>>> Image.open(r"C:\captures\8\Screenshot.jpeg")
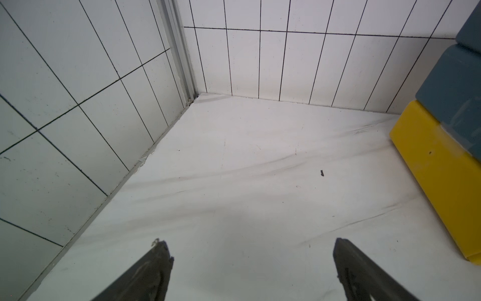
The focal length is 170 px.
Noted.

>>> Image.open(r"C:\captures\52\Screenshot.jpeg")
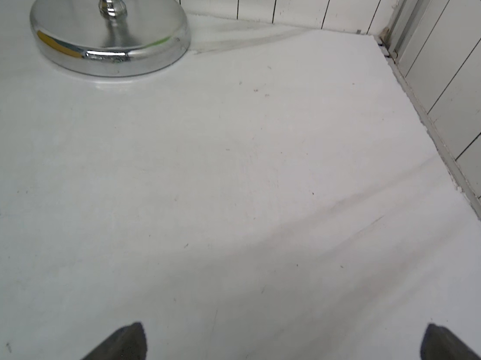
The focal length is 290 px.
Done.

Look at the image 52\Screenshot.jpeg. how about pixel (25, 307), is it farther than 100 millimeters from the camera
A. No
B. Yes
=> B. Yes
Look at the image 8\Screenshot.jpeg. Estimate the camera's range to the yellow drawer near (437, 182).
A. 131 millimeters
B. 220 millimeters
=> B. 220 millimeters
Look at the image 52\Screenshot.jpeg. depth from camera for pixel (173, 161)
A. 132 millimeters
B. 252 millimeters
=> B. 252 millimeters
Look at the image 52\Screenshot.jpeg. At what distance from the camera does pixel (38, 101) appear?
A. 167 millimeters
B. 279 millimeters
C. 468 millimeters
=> B. 279 millimeters
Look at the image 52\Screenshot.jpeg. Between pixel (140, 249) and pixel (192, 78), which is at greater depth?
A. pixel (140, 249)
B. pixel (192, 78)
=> B. pixel (192, 78)
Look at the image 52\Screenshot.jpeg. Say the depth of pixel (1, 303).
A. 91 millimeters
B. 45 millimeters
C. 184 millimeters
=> C. 184 millimeters
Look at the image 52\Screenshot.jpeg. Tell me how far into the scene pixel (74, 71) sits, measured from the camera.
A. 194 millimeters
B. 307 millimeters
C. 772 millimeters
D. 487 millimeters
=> B. 307 millimeters
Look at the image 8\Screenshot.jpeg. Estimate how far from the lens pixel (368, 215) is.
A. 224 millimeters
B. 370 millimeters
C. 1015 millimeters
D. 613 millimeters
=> A. 224 millimeters
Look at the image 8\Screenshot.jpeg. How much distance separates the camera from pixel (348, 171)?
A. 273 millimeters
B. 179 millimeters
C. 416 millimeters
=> A. 273 millimeters
